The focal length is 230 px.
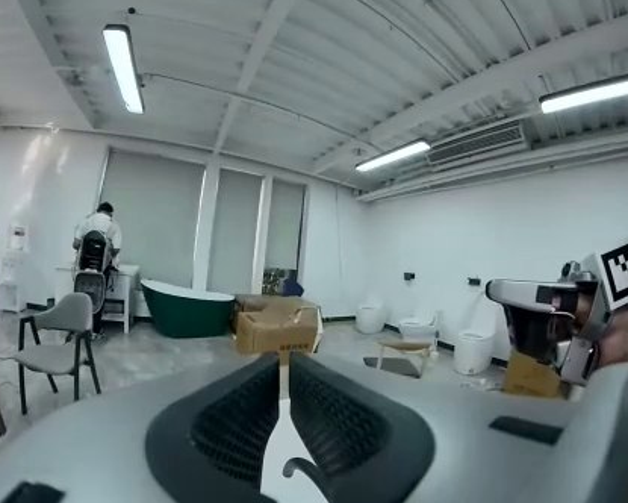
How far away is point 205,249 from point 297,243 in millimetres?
1644

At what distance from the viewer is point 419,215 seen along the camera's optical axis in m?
3.923

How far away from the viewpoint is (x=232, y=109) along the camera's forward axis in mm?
2146

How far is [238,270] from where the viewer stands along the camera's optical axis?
141.99 inches

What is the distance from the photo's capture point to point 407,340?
3087mm

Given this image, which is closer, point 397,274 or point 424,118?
point 424,118

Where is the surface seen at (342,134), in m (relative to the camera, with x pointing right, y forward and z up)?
(0.363, 2.513, 1.369)

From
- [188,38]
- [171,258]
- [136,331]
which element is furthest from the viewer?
[171,258]

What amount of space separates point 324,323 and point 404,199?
276.9 centimetres

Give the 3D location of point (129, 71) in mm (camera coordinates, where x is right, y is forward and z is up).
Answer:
(-1447, 1181, 1463)

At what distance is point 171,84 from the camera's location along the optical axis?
1798 mm

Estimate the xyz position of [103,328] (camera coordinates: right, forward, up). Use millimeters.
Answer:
(-2602, 2112, -1015)

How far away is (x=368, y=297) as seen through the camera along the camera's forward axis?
4.495m

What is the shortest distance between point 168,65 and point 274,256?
312.7 centimetres

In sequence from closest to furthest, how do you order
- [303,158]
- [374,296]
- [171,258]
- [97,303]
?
1. [97,303]
2. [171,258]
3. [303,158]
4. [374,296]

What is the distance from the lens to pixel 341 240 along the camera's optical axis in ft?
14.798

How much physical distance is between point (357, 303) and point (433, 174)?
2.808 m

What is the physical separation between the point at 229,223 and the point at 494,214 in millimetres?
4002

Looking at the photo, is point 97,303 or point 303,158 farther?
point 303,158

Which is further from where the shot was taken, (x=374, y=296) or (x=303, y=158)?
(x=374, y=296)

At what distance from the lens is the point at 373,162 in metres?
3.031

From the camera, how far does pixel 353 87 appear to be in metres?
1.989

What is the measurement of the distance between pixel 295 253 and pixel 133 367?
3041mm
